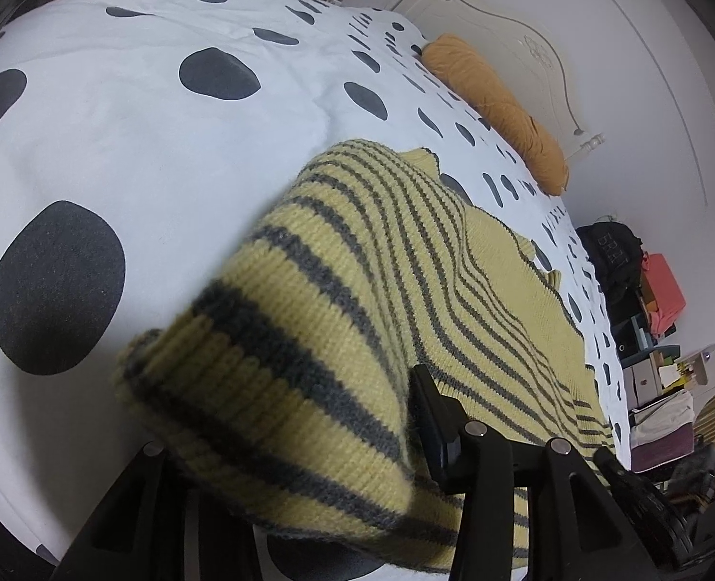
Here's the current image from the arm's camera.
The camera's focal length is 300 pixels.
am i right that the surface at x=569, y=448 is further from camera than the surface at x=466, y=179 No.
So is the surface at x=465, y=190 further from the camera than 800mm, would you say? No.
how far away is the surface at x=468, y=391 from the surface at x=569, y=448 85mm.
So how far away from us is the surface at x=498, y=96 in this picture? 892mm.
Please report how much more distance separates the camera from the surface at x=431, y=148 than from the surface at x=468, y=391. 172mm.
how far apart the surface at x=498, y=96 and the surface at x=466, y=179 930mm.
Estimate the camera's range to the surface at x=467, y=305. 180mm.
